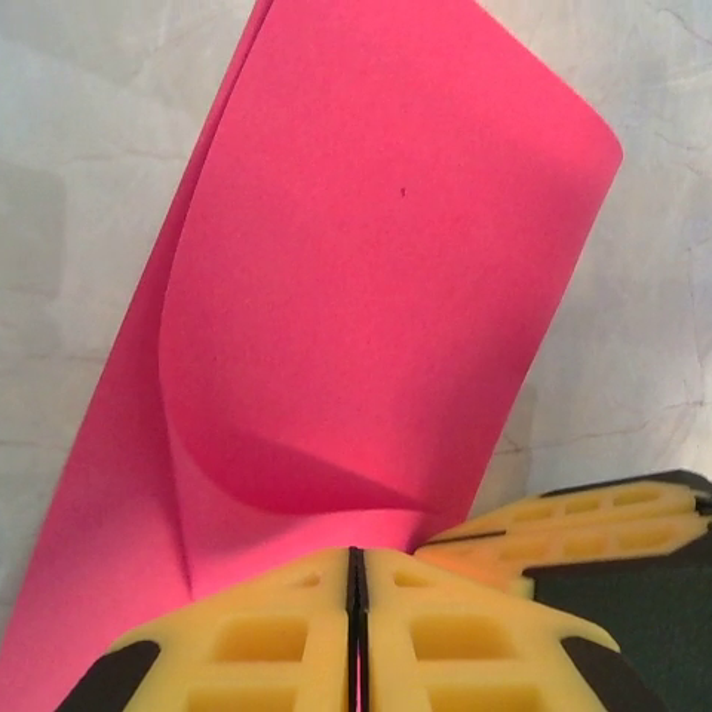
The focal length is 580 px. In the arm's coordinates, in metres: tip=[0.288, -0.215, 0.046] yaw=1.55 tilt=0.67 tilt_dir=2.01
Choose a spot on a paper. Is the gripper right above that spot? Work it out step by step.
Paper: pixel (392, 192)
Going straight down, the gripper lands at: (270, 513)
Offset right in the picture ~ 0.029 m
Offset up in the picture ~ 0.064 m
Picture right, in the arm's axes = (cos(yaw), sin(yaw)) = (cos(1.55), sin(1.55)) = (0.021, 1.000)
Picture up, in the arm's axes = (-sin(yaw), cos(yaw)) = (-1.000, 0.021)
Move = offset right * picture right + offset up * picture up = 0.029 * (0.021, 1.000) + 0.064 * (-1.000, 0.021) = (-0.063, 0.030) m
Goal = tip + move = (0.288, -0.215) + (-0.063, 0.030) = (0.225, -0.185) m
Length of the move = sqrt((-0.063)**2 + 0.030**2) = 0.070 m
Lined up (within 0.02 m)? 0.070 >= 0.02, so no
